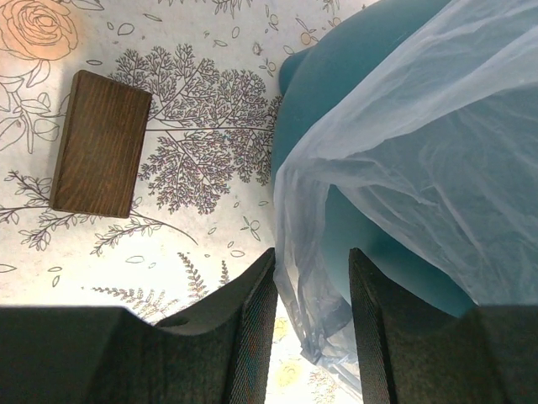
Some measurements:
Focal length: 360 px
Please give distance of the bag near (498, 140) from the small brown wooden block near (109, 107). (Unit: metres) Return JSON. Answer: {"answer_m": 0.155}
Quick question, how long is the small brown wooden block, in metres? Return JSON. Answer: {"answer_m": 0.059}
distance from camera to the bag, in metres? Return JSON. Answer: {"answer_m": 0.111}
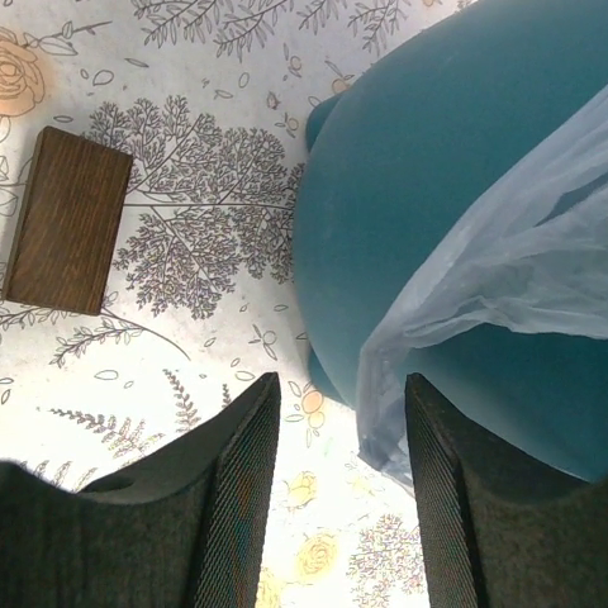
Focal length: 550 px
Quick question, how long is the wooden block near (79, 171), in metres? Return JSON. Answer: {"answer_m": 0.058}
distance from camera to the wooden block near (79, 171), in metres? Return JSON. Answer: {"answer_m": 0.185}
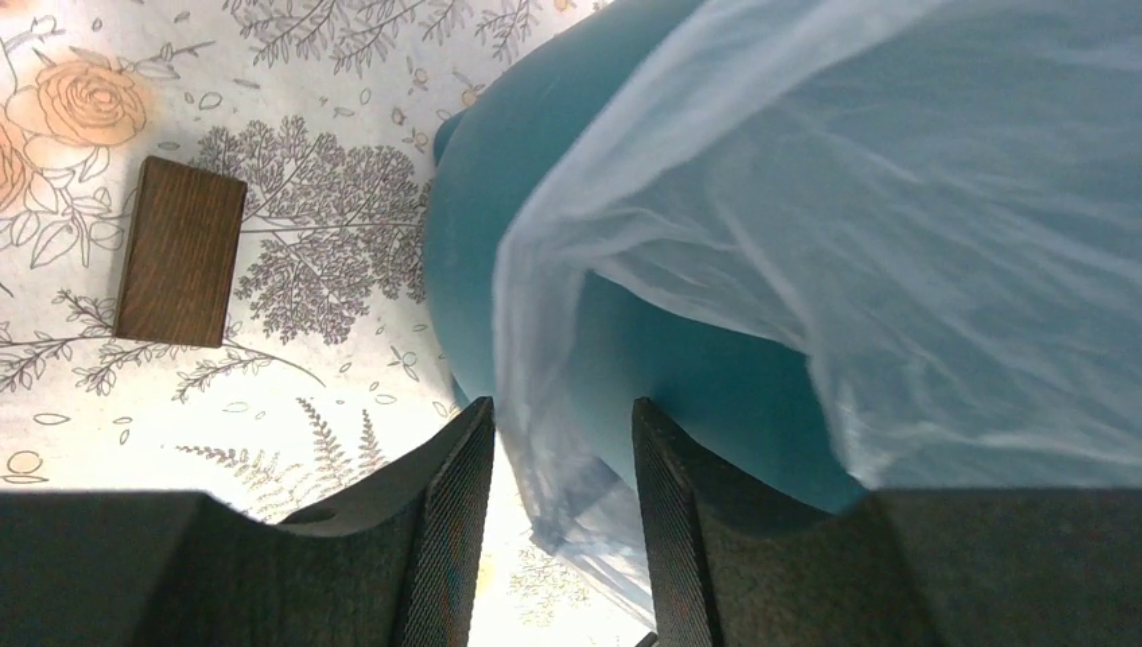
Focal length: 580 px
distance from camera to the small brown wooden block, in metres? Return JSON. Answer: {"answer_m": 0.191}
